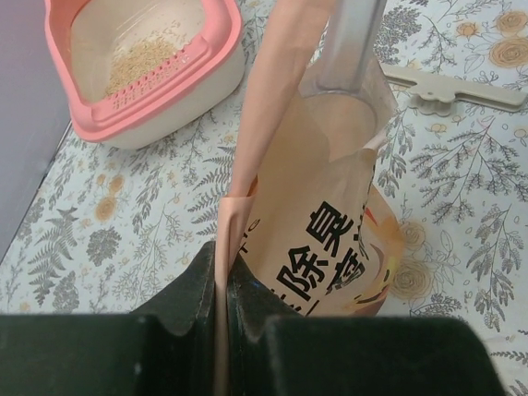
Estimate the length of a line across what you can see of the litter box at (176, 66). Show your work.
True span ≈ 27.4 cm
Endpoints: (55, 66), (244, 66)
Span in pixels = 244 - 55 = 189 px
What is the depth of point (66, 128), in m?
0.69
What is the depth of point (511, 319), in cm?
28.6
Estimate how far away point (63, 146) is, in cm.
65.8
